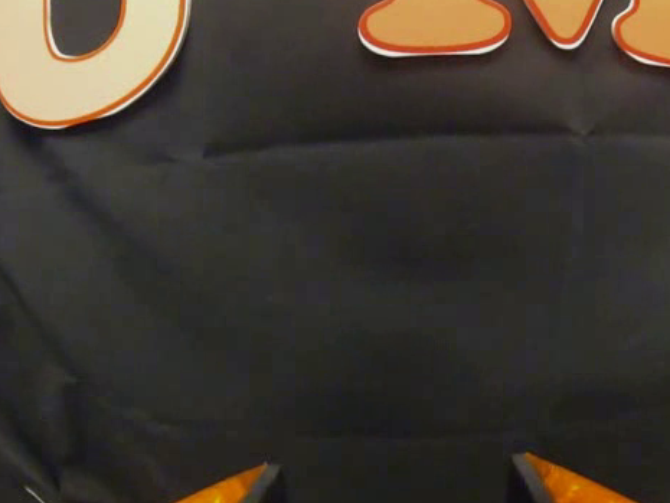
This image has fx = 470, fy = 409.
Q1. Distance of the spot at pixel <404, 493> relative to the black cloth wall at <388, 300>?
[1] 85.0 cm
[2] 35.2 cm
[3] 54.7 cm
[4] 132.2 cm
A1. [2]

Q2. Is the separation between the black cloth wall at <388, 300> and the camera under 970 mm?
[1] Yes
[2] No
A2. [1]

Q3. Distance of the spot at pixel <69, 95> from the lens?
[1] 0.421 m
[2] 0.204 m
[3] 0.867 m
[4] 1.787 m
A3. [1]

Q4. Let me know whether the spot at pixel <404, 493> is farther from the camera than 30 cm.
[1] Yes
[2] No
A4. [1]

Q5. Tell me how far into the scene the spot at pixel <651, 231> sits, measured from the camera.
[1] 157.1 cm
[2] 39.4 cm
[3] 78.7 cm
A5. [2]

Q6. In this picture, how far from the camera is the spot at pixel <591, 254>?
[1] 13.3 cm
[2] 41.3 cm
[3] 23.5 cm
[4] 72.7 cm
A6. [2]

